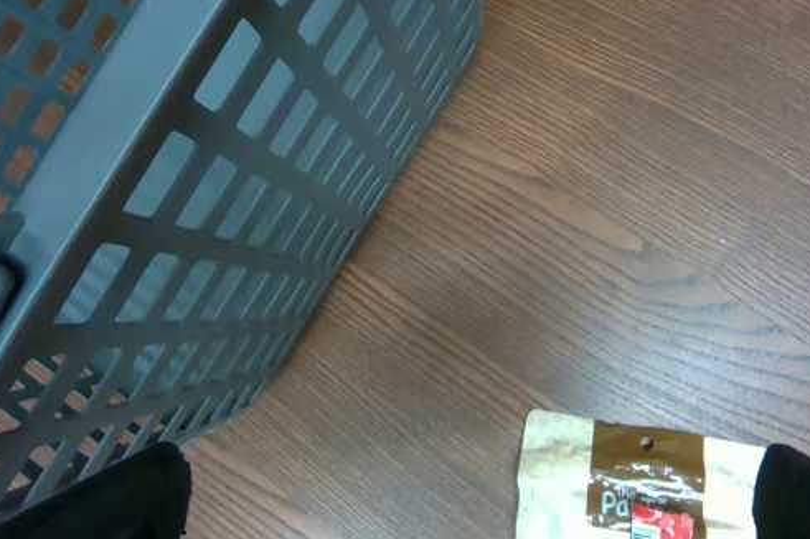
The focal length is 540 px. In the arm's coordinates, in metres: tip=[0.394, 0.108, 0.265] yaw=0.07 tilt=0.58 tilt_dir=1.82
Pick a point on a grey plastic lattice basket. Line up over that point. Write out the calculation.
Grey plastic lattice basket: at (183, 126)
Where the gripper would land: (508, 378)
Offset right in the image ≈ -0.080 m
Offset up in the image ≈ 0.081 m
Image right, in the arm's axes = (cos(yaw), sin(yaw)) = (cos(0.07), sin(0.07)) = (0.998, 0.070)
Image up, in the arm's axes = (-sin(yaw), cos(yaw)) = (-0.070, 0.998)
Move = offset right × image right + offset up × image up = -0.080 × (0.998, 0.070) + 0.081 × (-0.070, 0.998) = (-0.086, 0.075) m
Target = tip + move = (0.394, 0.108) + (-0.086, 0.075) = (0.308, 0.183) m
Distance to move = √((-0.086)² + 0.075²) = 0.114 m
Lined up to begin with (within 0.02 m)? 0.114 ≥ 0.02, so no
